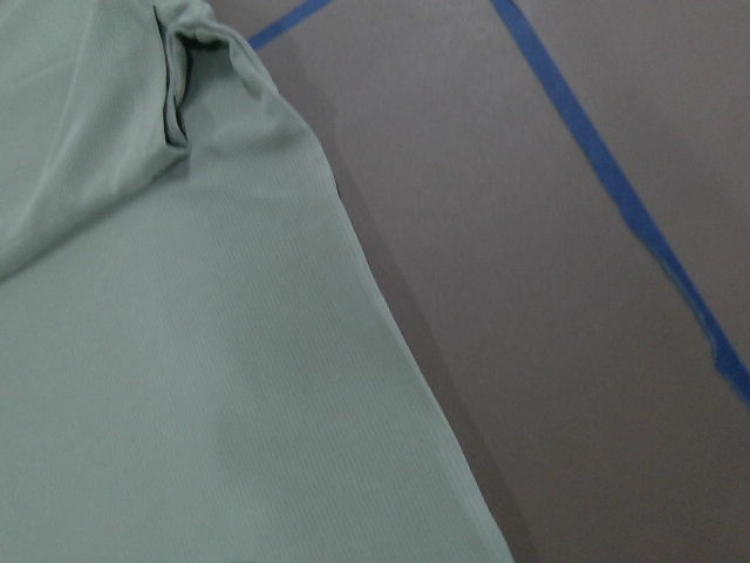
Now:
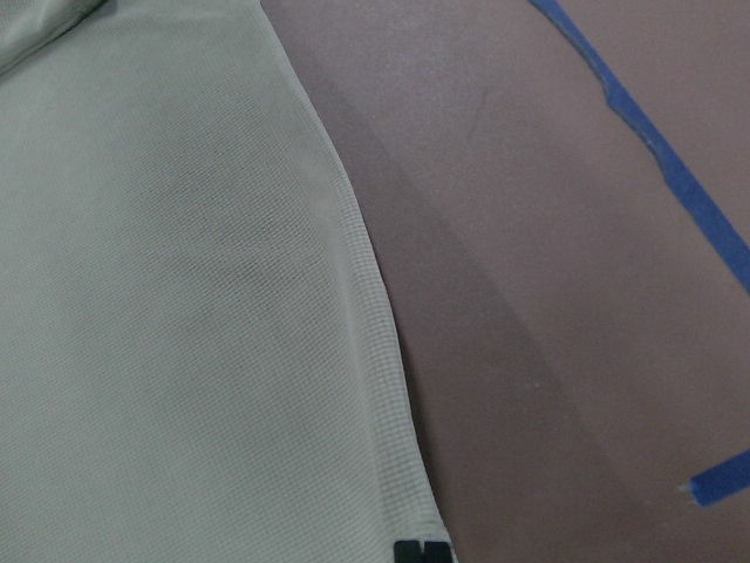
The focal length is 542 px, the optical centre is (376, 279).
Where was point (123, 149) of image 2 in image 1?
[198, 331]
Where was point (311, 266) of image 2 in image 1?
[385, 494]
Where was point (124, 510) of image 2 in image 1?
out of view
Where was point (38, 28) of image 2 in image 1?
[112, 188]
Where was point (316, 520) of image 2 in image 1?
out of view
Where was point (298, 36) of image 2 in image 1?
[375, 232]
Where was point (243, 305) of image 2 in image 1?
[316, 523]
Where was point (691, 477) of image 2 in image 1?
out of view
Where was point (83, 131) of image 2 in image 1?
[158, 304]
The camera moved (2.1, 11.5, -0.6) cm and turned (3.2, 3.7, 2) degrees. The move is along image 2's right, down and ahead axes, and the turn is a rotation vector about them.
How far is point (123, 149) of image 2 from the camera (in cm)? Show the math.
Match in image 1: (198, 331)
Lens distortion: small
Corrected for the turn = (198, 331) rotated by (-3.2, -3.7, -2) degrees = (159, 370)
Shift in y = 370 − 149 = 221 px
Pixels from centre = 370 − 279 = 91 px
Depth = (focal length × move down − pixels from centre × move ahead) / shift = (542 × 11.5 − 91 × (-0.6)) / 221 = (6233 − (-54.6)) / 221 = 6287.6 / 221 = 28.5 cm
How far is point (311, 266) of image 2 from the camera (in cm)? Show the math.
Match in image 1: (385, 494)
Lens distortion: small
Corrected for the turn = (385, 494) rotated by (-3.2, -3.7, -2) degrees = (358, 530)
Shift in y = 530 − 266 = 264 px
Pixels from centre = 530 − 279 = 251 px
Depth = (focal length × move down − pixels from centre × move ahead) / shift = (542 × 11.5 − 251 × (-0.6)) / 264 = (6233 − (-150.6)) / 264 = 6383.6 / 264 = 24.2 cm
